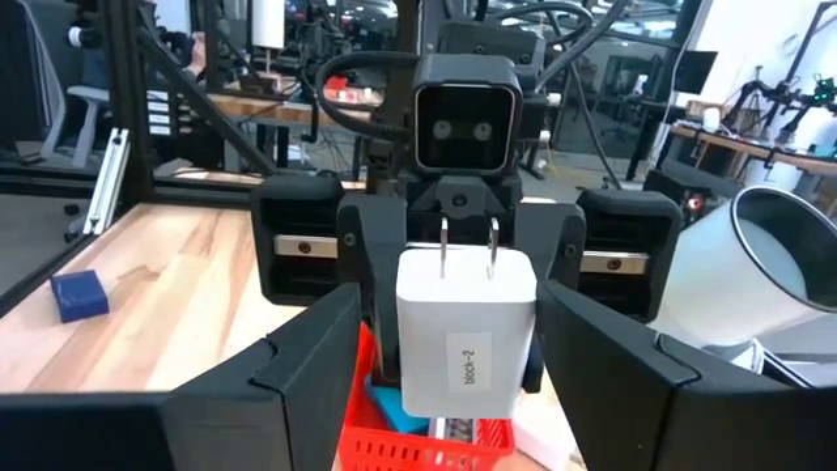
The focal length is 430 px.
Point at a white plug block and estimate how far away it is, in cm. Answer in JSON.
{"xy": [466, 302], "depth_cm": 10.5}
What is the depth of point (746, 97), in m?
3.135
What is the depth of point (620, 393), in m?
0.070
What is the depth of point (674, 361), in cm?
6.4
